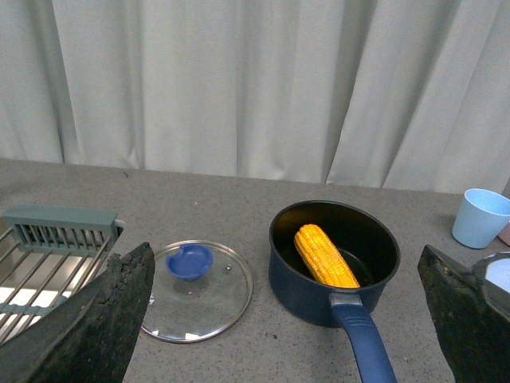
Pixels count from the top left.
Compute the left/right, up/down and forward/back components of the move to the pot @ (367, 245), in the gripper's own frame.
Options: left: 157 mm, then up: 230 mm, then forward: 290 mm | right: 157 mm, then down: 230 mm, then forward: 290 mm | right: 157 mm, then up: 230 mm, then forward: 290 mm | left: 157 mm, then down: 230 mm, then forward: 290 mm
right: 157 mm, then down: 230 mm, then forward: 290 mm
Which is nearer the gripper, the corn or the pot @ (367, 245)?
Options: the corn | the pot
the corn
